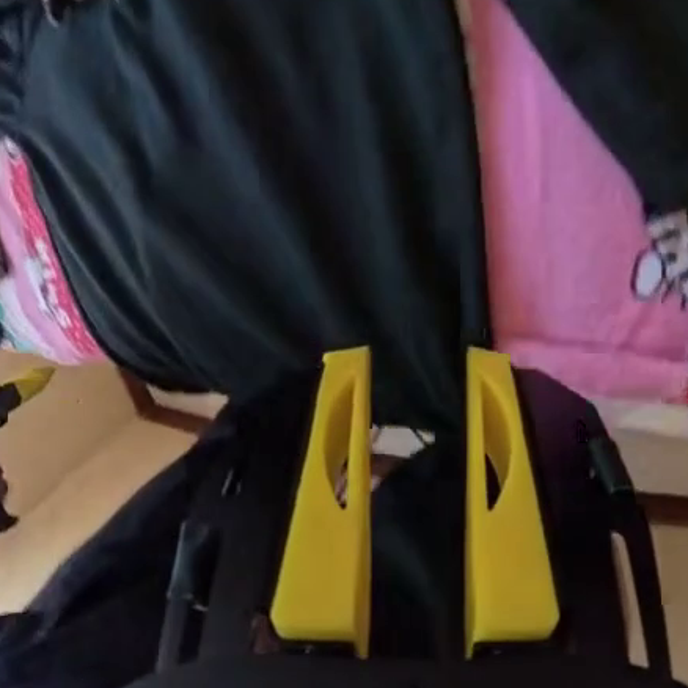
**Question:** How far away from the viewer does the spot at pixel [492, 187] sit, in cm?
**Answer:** 18.1

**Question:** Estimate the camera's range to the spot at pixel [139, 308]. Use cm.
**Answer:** 34.8

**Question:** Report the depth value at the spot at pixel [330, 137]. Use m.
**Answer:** 0.212

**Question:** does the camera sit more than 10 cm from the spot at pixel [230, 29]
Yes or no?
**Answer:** yes

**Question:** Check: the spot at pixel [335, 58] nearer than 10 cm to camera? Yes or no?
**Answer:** no

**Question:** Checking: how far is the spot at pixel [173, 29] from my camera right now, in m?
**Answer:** 0.222

